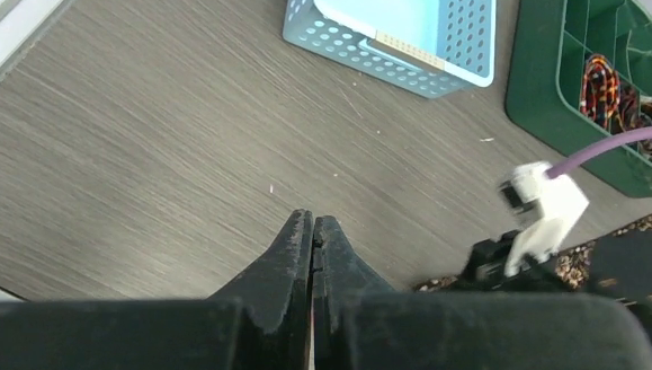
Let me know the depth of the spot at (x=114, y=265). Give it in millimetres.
363 millimetres

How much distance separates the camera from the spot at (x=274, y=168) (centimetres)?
44.1 centimetres

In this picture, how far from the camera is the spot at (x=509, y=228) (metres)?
0.576 metres

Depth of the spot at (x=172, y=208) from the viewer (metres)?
0.391 metres

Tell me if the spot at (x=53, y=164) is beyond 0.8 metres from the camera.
no

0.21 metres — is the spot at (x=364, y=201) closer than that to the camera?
no

